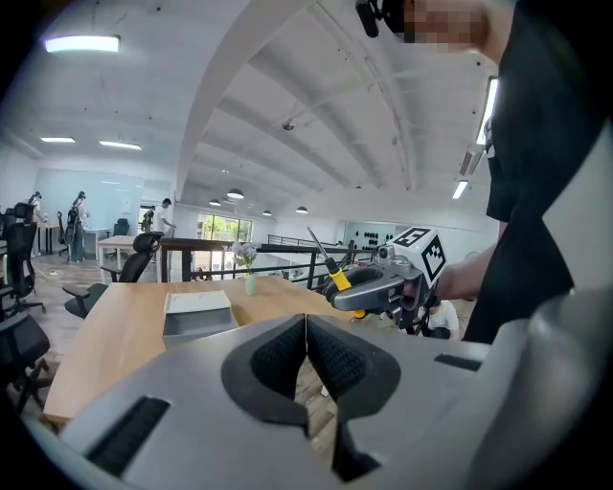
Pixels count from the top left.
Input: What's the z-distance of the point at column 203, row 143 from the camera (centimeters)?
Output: Close to 303.0 cm.
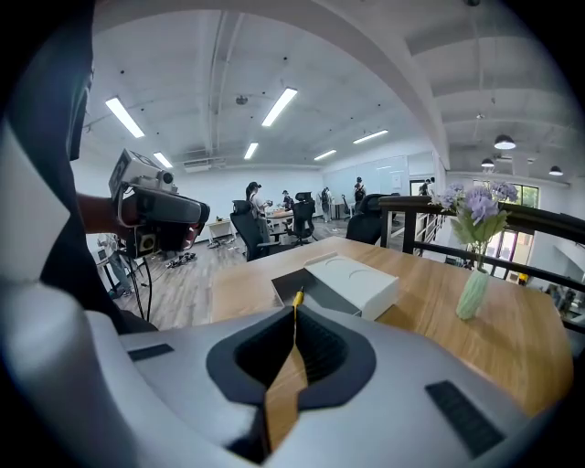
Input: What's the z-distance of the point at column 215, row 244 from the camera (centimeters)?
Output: Close to 412.4 cm.
